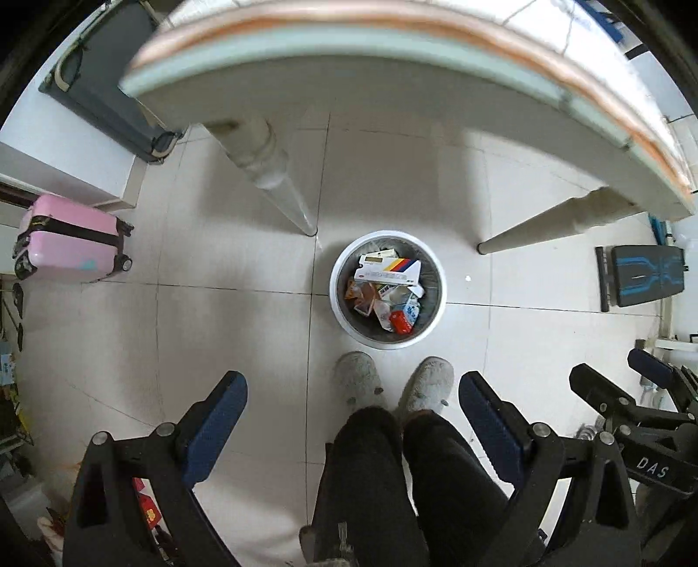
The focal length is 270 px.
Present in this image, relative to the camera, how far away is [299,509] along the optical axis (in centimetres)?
69.2

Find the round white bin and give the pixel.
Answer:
(430, 325)

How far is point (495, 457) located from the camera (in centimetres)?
7.1

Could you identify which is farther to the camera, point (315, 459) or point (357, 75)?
point (315, 459)

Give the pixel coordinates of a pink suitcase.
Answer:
[66, 238]

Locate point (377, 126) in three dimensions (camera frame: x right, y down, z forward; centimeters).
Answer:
(7.5, -50.8, 68.1)

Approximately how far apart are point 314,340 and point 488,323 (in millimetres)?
482

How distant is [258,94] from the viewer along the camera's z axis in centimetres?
14.3

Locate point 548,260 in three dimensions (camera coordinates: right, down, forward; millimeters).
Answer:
(619, -114, 675)

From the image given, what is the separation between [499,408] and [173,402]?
95.0cm

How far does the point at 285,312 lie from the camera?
27.22 inches

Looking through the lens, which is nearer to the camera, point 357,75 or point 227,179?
point 357,75

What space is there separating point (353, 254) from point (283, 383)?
39.6cm

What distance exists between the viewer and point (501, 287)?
67.7 cm

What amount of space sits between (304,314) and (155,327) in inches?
20.47

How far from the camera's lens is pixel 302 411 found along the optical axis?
0.691 m

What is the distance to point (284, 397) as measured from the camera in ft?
2.268

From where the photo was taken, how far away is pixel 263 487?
0.691 metres
